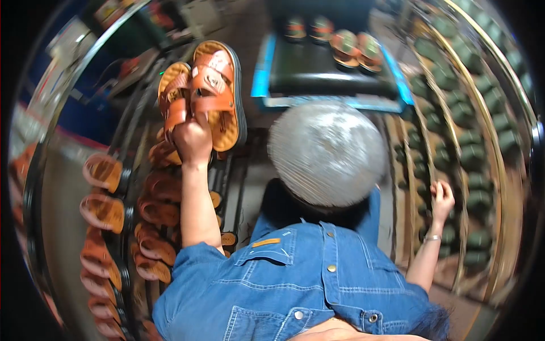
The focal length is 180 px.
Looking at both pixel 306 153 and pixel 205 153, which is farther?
pixel 306 153

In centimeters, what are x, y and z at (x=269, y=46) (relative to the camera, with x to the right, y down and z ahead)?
(-3.3, -54.9, 66.2)

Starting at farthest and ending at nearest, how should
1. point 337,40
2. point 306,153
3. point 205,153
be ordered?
1. point 337,40
2. point 306,153
3. point 205,153

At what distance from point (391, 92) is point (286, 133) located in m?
0.461

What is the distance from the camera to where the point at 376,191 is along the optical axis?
0.607 metres

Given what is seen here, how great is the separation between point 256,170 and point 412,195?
0.986 meters

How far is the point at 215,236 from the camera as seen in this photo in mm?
358

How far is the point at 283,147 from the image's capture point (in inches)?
20.60

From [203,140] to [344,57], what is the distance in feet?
1.988

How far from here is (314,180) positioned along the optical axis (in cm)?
47.7

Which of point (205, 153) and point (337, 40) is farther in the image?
point (337, 40)

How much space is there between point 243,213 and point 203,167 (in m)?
0.909

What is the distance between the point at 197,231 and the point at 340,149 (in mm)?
435

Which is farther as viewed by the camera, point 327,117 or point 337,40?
point 337,40

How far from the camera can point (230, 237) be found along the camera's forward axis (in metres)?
1.004

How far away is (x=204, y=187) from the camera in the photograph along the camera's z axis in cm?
33.8

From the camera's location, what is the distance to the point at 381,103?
0.558m

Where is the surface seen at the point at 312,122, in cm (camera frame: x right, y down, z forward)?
(11.4, -14.3, 54.0)

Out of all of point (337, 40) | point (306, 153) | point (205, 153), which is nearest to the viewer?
point (205, 153)

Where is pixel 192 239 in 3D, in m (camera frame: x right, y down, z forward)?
(-0.184, 0.157, 0.327)

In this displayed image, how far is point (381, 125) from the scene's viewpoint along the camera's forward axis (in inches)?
48.60

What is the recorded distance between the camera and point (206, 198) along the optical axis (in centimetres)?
34.5

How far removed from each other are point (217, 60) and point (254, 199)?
3.217 feet
